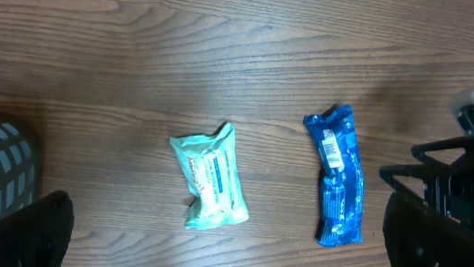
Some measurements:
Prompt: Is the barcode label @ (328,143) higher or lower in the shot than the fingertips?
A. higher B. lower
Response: A

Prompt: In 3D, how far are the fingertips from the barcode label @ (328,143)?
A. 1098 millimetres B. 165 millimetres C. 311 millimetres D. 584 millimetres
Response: C

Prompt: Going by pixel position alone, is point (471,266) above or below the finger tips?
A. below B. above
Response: A

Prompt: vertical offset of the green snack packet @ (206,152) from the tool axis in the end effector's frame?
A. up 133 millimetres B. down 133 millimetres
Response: B

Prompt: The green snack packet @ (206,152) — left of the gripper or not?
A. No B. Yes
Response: B

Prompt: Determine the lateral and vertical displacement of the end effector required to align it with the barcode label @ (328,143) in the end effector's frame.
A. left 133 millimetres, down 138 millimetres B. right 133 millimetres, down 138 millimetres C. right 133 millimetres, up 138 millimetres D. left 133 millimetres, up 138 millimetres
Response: B

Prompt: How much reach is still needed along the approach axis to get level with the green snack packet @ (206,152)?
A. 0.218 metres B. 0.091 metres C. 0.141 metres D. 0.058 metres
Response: A

